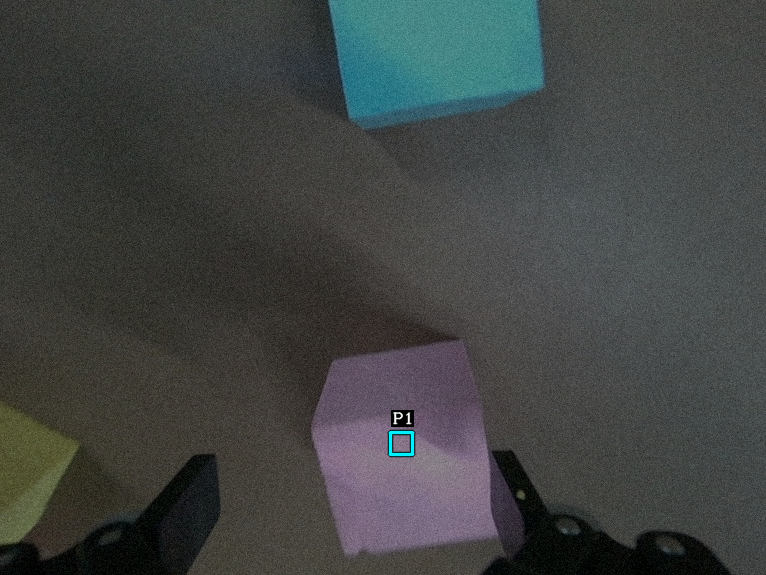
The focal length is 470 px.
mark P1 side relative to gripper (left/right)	right
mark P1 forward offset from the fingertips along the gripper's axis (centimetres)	0.7
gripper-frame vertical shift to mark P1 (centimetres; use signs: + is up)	+0.2
